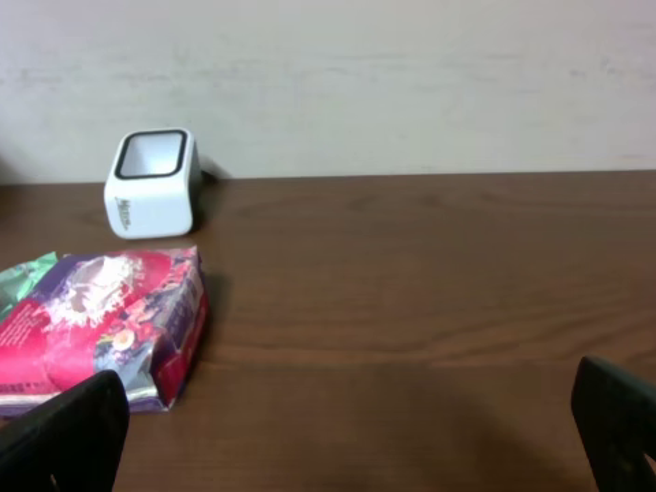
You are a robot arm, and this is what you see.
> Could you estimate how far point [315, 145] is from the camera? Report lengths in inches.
approximately 23.1 inches
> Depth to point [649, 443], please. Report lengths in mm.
approximately 71 millimetres
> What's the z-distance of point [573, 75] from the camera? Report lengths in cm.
approximately 52.6 centimetres
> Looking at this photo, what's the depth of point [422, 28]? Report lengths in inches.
approximately 20.0 inches
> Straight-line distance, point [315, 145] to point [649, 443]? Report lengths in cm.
approximately 54.7 centimetres
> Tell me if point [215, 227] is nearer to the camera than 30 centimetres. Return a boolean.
false
